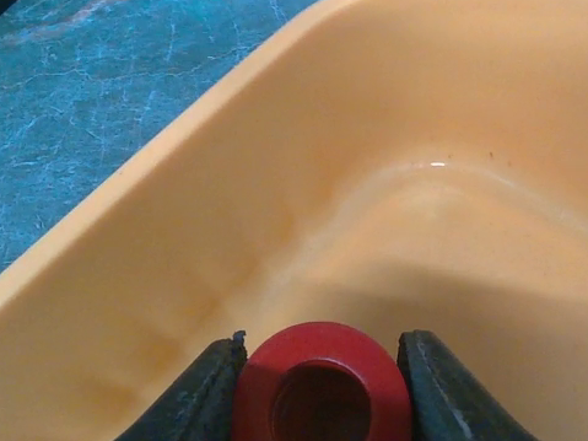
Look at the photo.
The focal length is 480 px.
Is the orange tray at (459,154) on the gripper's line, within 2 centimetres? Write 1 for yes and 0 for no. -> 0
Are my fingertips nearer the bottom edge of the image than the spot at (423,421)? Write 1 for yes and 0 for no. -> 0.
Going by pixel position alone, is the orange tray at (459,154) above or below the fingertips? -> Above.
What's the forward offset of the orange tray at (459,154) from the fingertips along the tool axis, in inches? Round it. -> 3 inches.
